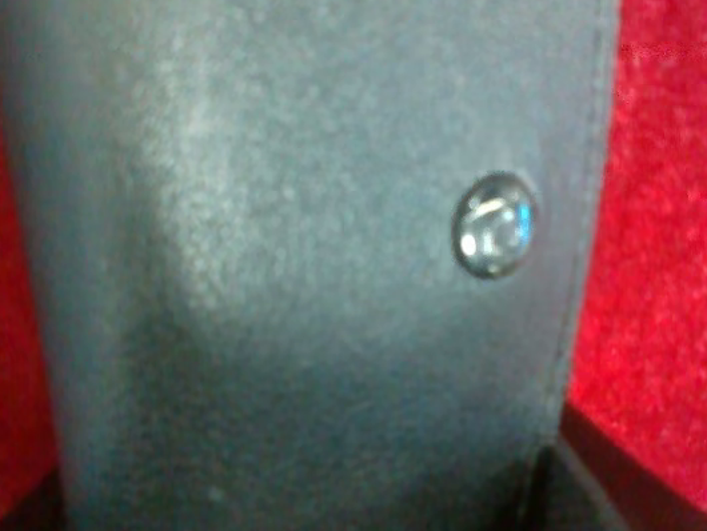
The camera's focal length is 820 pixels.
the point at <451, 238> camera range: 8.2 cm
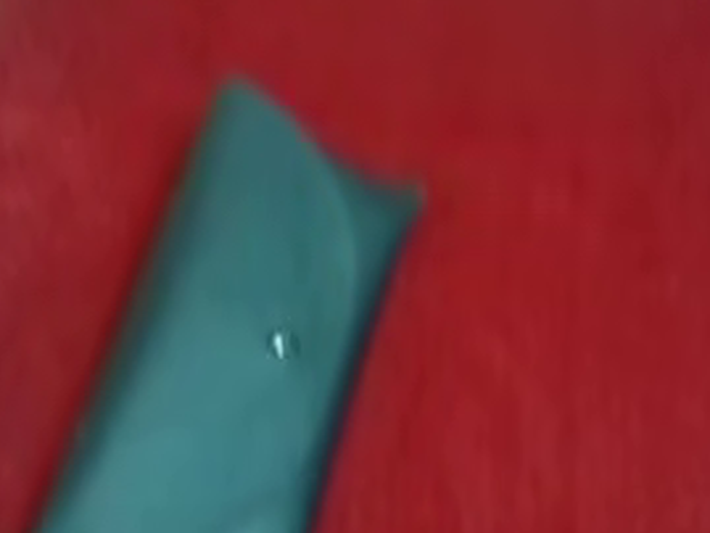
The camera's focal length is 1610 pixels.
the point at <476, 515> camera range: 43.0 cm
